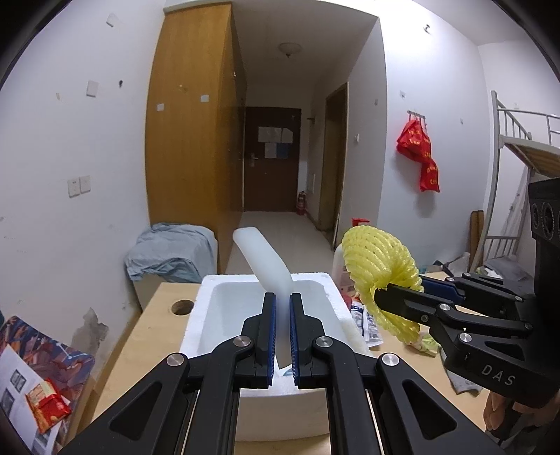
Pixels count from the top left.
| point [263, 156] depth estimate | 379.5 centimeters |
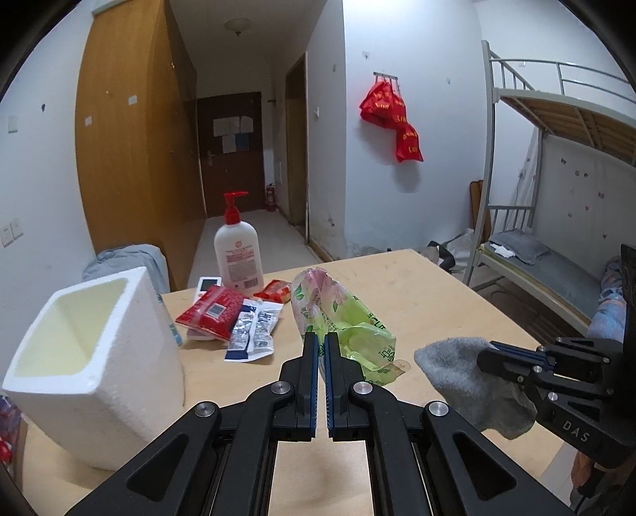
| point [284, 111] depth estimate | 254.3 centimeters |
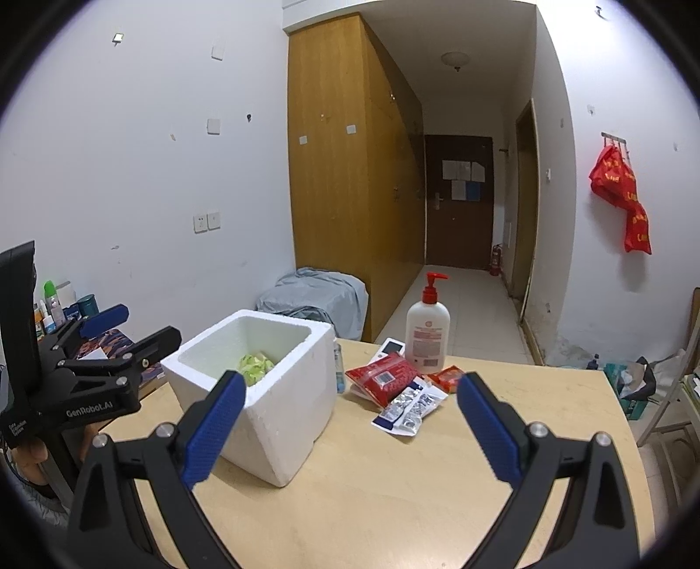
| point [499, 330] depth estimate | 209.7 centimeters |
